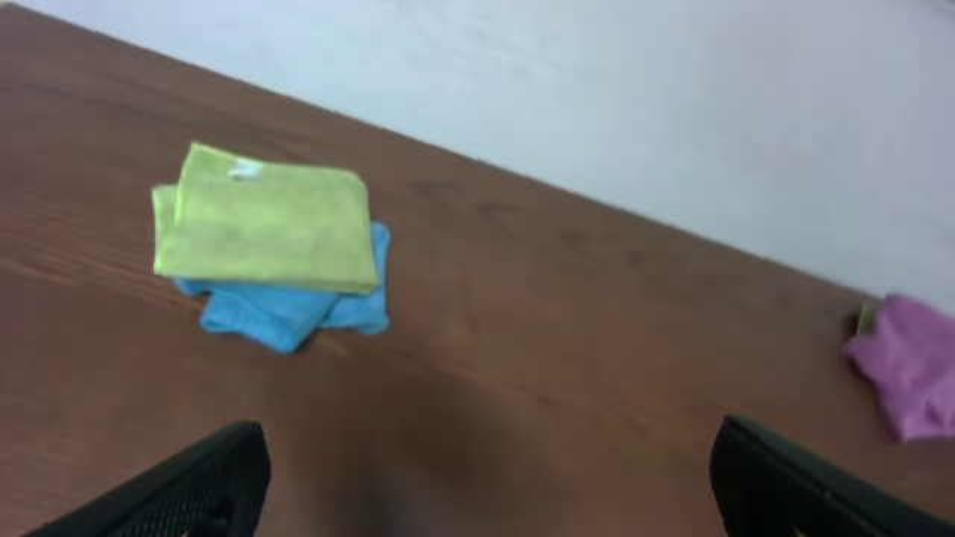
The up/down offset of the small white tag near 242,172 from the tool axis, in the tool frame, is 3.3 cm down.
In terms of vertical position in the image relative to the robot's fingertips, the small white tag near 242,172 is further up.
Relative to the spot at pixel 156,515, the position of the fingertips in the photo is higher.
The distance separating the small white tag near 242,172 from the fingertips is 38.9 cm.
